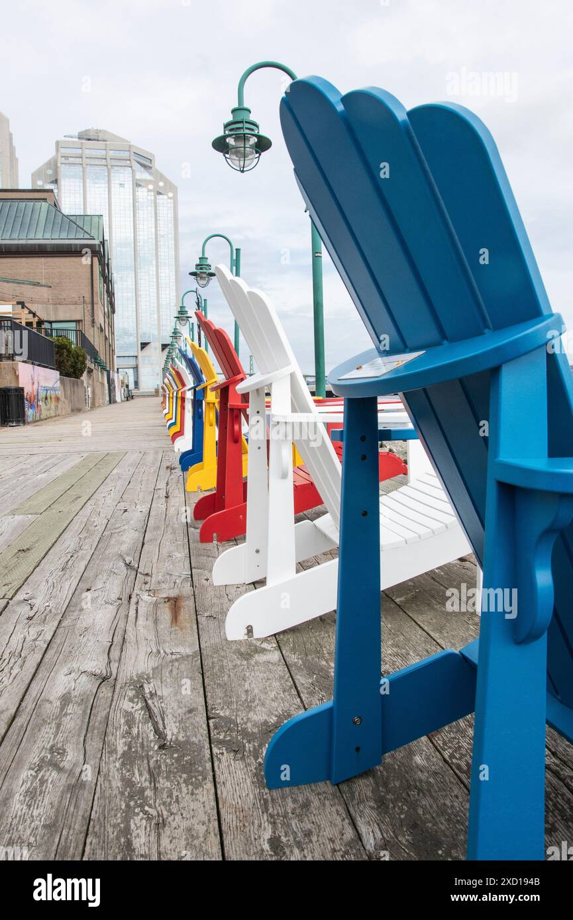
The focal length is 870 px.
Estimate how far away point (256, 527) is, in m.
2.361
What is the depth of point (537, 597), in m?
1.071
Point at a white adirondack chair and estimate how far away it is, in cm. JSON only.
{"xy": [271, 494], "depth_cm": 209.5}
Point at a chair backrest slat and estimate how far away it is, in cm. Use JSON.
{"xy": [278, 359], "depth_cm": 214.9}
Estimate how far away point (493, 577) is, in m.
1.088
